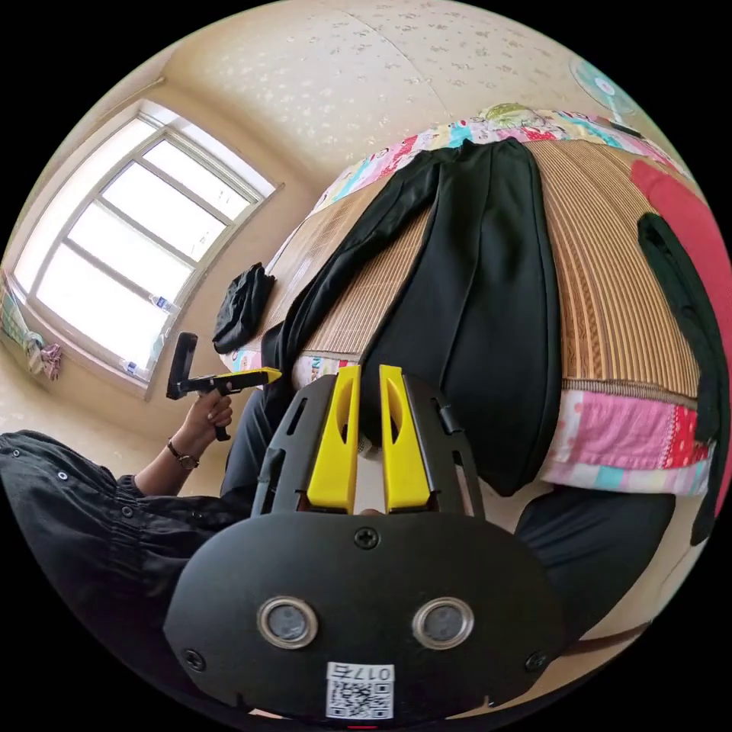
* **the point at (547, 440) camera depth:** 15 centimetres
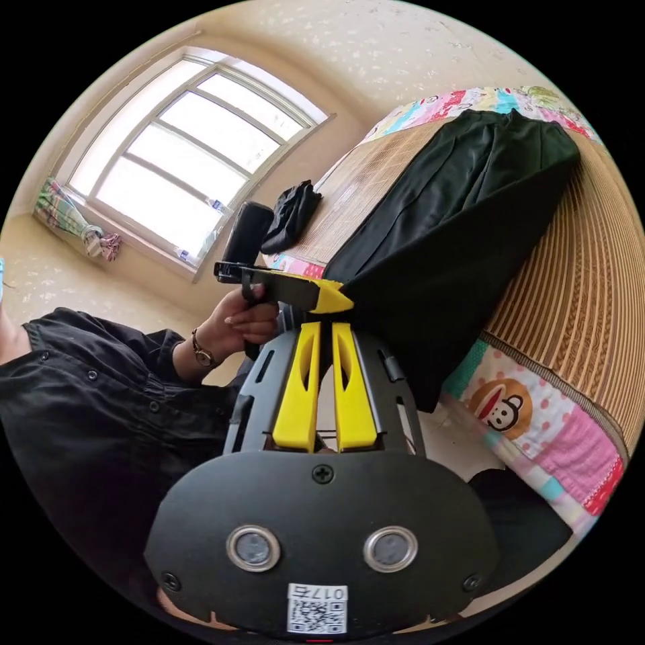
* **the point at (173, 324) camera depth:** 123 centimetres
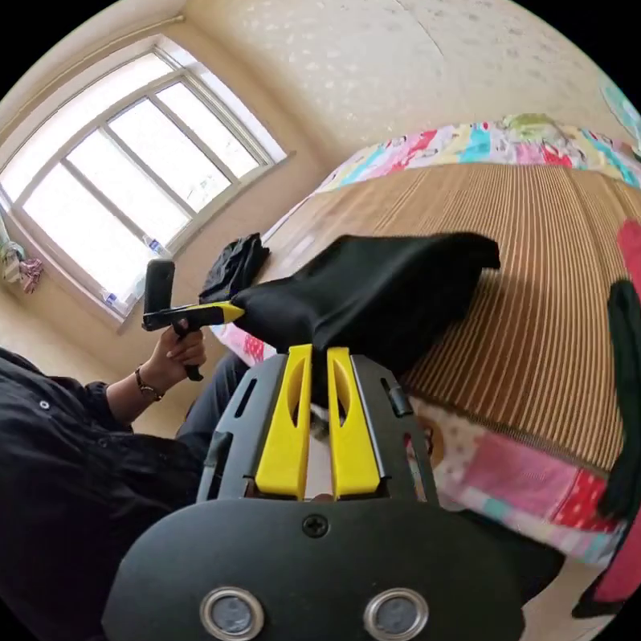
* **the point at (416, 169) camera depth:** 79 centimetres
